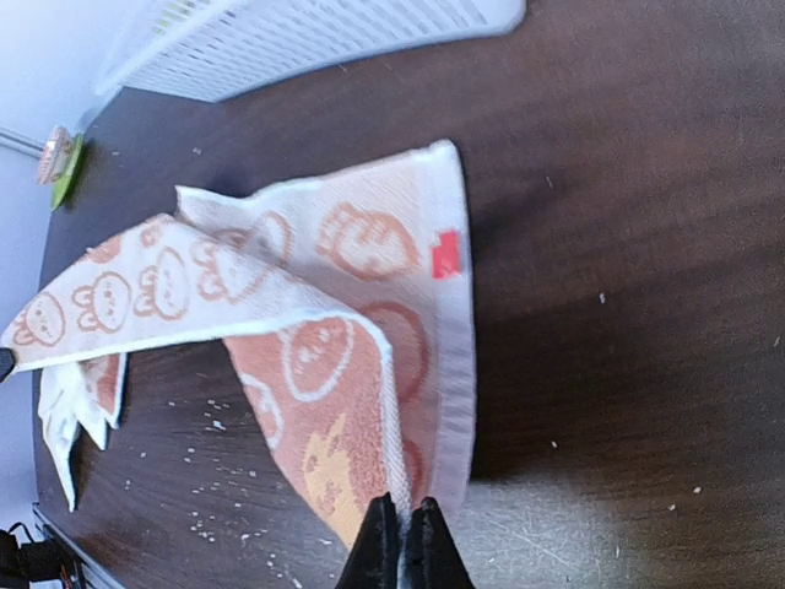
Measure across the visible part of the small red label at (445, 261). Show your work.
Actual size ≈ 2.1 cm
Edge pixels: (445, 232), (445, 279)
Apparent size = 279 - 232 = 47 px
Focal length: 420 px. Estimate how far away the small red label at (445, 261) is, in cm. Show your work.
Distance = focal length · actual size / apparent size = 420 · 2.1 / 47 = 18.8 cm
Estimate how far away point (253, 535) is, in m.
0.21
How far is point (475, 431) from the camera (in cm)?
16.5
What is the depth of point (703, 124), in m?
0.14
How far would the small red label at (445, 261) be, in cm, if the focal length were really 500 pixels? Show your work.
Distance = focal length · actual size / apparent size = 500 · 2.1 / 47 = 22.3 cm
